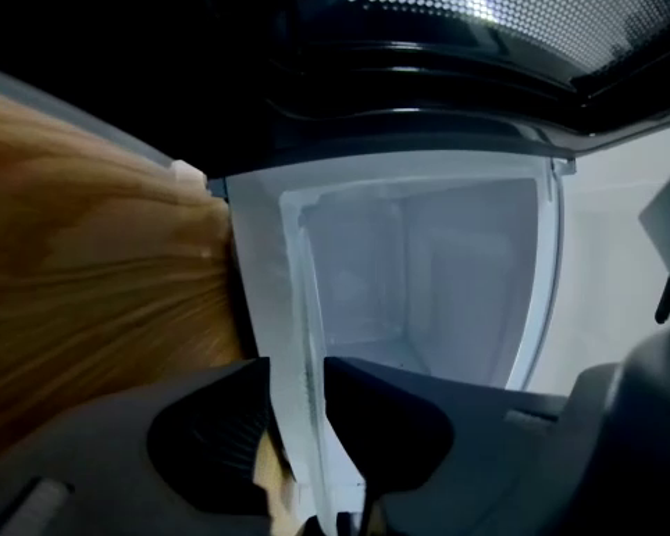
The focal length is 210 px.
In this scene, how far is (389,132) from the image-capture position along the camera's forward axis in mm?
69

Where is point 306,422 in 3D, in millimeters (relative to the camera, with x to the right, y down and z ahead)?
(-18, 118, 139)

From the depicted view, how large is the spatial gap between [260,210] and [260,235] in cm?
1.3

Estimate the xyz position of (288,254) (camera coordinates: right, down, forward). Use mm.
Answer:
(-24, -7, 107)

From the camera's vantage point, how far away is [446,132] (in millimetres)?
72

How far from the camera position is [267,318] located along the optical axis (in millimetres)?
114

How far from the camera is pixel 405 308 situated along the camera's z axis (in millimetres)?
410

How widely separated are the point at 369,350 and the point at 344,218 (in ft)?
0.848

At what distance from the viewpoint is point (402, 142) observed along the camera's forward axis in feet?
0.257

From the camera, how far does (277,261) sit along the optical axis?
10.7 cm

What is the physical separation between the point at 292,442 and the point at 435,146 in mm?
227

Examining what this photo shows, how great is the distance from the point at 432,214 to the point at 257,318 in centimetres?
28.1

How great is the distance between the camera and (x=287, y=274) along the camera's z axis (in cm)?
11.0

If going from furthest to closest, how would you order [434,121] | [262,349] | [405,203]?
[405,203]
[262,349]
[434,121]

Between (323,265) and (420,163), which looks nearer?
(420,163)

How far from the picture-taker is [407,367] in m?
0.357

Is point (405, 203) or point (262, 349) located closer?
point (262, 349)

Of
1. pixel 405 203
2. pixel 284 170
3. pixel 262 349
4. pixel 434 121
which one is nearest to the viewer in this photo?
pixel 434 121

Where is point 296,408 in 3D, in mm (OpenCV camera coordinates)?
(-24, 103, 135)

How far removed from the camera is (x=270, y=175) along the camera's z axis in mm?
94

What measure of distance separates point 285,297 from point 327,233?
0.901 ft

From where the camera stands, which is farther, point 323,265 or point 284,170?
point 323,265
